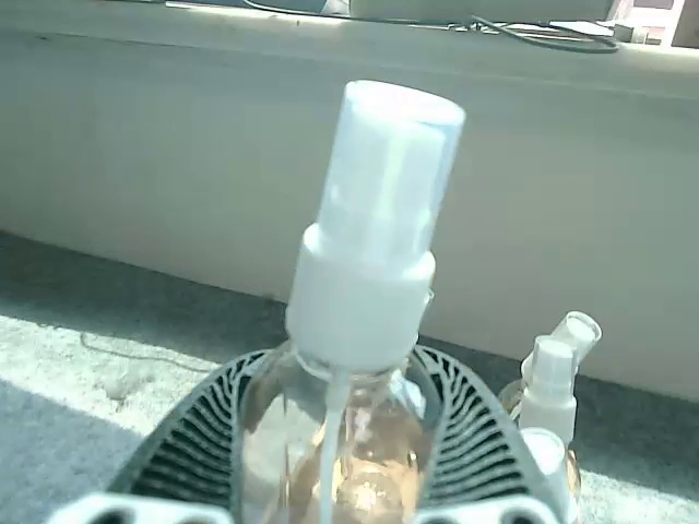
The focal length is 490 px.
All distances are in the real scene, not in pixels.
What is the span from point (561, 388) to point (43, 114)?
22.27 inches

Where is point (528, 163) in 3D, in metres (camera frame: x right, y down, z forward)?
(0.128, -0.077, 0.379)

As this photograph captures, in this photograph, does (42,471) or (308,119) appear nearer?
(42,471)

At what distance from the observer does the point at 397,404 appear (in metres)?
0.098

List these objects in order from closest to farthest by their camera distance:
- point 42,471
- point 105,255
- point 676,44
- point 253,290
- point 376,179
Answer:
point 376,179 → point 42,471 → point 676,44 → point 253,290 → point 105,255

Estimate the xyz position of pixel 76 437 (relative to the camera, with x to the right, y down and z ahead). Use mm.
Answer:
(-190, 116, 329)

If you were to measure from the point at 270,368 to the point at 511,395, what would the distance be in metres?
0.196

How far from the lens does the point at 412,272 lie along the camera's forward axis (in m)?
0.088

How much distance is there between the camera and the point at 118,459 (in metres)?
0.317

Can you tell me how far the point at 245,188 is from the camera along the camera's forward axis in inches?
18.66

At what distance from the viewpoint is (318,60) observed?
0.397 m

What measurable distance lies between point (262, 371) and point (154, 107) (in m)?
0.443

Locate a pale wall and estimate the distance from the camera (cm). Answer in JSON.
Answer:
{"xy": [165, 143], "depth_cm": 48.4}

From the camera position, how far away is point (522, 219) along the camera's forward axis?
398mm

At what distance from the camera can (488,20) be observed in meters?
0.317

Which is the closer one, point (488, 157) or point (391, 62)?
point (391, 62)

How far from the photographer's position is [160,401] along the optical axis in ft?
1.203

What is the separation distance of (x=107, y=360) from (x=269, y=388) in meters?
0.362
